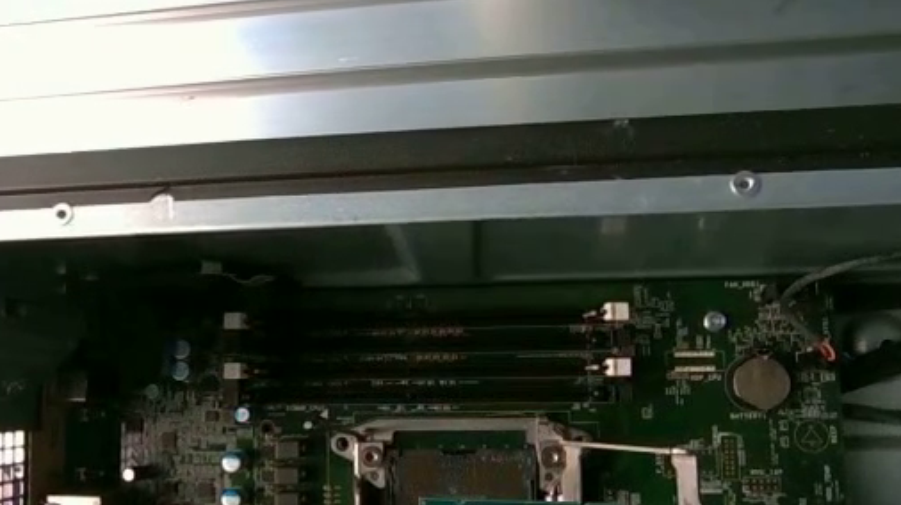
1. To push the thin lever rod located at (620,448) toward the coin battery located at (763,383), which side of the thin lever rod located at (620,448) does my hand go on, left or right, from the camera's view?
Left
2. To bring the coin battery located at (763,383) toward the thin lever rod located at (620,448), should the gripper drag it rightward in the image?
No
